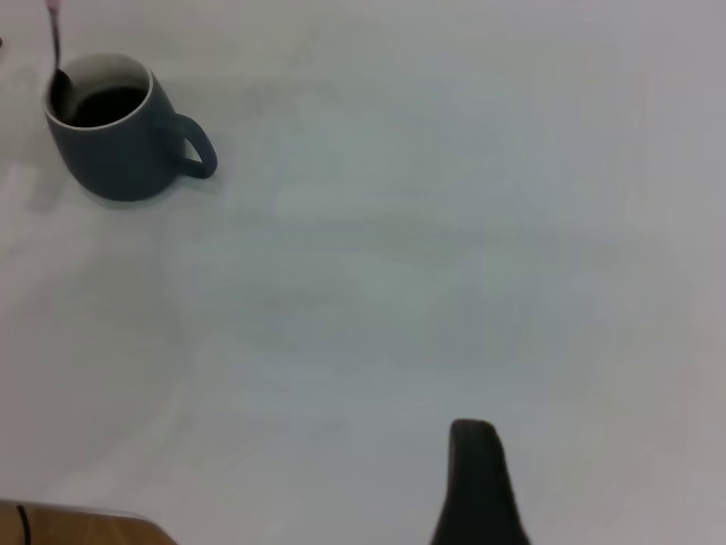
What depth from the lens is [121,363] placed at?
1.647 feet

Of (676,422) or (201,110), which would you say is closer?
(676,422)

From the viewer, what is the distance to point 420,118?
62.3 centimetres

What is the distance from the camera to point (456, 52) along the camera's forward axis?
0.665 meters

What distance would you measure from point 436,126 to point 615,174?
0.521 ft

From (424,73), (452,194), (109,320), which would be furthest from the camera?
(424,73)

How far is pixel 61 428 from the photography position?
1.568 feet

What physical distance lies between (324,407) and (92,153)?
0.840ft

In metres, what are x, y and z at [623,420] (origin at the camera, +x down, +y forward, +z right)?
(0.099, 0.485, 0.186)

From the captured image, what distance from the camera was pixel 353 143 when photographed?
23.91 inches

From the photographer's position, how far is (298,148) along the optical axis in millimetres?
604

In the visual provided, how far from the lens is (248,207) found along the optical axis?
0.572 metres

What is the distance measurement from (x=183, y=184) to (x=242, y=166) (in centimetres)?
5.2

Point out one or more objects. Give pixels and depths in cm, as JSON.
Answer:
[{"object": "cup", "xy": [114, 142], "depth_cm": 51.2}]

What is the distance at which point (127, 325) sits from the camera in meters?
0.518

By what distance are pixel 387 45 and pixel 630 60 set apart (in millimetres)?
231

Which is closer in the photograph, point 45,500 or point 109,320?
point 45,500

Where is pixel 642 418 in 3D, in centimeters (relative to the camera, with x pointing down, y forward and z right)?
(9.8, 48.6, 19.9)
